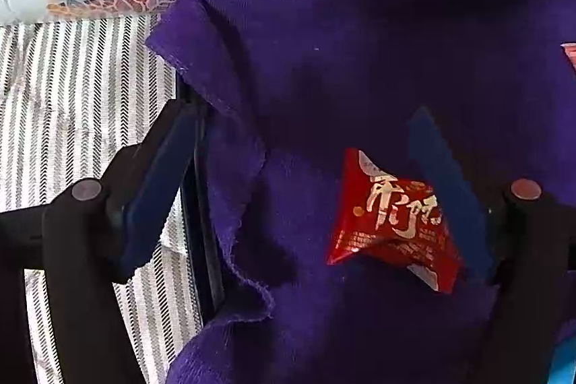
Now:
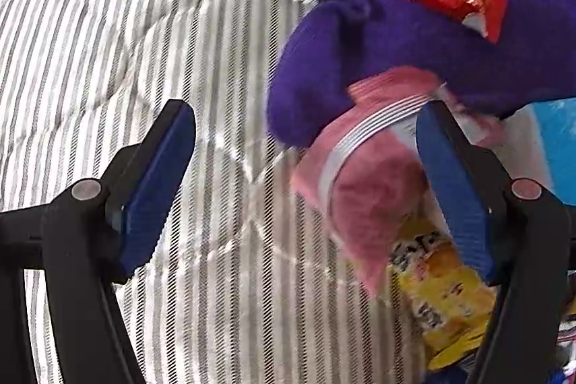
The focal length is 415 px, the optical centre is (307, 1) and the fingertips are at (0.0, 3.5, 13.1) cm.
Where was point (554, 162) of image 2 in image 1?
out of view
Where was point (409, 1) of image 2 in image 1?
[331, 264]
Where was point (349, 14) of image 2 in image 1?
[248, 321]
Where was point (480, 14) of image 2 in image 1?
[427, 266]
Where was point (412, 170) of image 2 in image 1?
out of view
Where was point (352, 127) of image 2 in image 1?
out of view
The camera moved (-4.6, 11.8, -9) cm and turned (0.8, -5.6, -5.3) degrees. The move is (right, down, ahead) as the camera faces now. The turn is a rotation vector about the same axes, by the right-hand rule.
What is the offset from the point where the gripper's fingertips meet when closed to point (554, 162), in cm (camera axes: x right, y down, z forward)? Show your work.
In image 1: out of view, so can't triangulate
Estimated depth ≈ 15.3 cm
Right of the camera ≈ 11.2 cm
Down from the camera ≈ 7.3 cm
From the fingertips = (right, down, depth) - fingertips = (11.2, 7.3, 15.3) - (0.0, 3.5, 13.1) = (11.2, 3.8, 2.2) cm
Between the fingers? no
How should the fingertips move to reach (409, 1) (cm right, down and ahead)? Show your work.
In image 1: (331, 264)
Lens distortion: too large to triangulate
Estimated depth ≈ 24.2 cm
Right of the camera ≈ 6.1 cm
Down from the camera ≈ 0.0 cm
From the fingertips = (right, down, depth) - fingertips = (6.1, 0.0, 24.2) - (0.0, 3.5, 13.1) = (6.1, -3.5, 11.1) cm
Between the fingers? no
